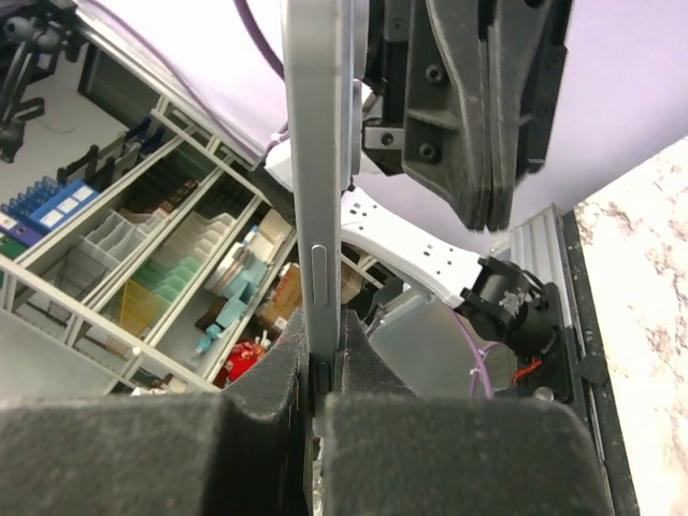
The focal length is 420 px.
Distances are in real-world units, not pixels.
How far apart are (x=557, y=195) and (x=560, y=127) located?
0.127 meters

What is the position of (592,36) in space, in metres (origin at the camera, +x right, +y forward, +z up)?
(0.331, 0.561, 0.302)

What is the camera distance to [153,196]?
8.105 ft

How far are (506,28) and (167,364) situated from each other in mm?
2069

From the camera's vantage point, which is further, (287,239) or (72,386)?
(287,239)

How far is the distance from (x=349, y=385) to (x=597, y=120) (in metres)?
0.706

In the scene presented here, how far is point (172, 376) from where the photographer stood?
2.142 m

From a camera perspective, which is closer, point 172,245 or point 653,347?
point 653,347

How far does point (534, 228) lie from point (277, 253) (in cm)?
207.4

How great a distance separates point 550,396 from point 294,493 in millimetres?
509

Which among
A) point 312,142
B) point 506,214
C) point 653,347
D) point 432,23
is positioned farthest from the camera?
point 653,347

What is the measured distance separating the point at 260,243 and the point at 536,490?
2681 mm

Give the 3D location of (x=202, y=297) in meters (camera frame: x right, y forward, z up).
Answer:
(-0.865, 2.528, -0.221)

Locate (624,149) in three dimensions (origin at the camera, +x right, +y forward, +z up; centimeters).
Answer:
(42.9, 64.6, 17.1)

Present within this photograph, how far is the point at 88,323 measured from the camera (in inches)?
75.84

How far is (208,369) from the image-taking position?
2100 mm

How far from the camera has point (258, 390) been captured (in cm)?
7.8

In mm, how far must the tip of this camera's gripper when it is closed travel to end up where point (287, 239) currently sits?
2681

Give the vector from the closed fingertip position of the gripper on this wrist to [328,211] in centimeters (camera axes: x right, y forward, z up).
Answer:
(0.3, -7.4, 2.8)

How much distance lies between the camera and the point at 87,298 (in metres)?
1.875

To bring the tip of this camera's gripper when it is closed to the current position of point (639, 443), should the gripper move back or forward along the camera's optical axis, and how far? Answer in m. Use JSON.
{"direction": "forward", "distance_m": 0.244}

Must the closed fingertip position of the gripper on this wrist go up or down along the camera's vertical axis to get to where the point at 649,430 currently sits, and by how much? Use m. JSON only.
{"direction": "down", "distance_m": 0.140}

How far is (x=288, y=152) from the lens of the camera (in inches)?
17.91

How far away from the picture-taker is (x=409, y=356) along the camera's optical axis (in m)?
0.837

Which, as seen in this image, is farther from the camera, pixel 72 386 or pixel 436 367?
pixel 72 386

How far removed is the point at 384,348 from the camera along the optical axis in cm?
94.7

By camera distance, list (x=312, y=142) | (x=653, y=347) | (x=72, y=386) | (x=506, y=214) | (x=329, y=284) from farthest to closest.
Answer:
(x=72, y=386)
(x=653, y=347)
(x=506, y=214)
(x=329, y=284)
(x=312, y=142)
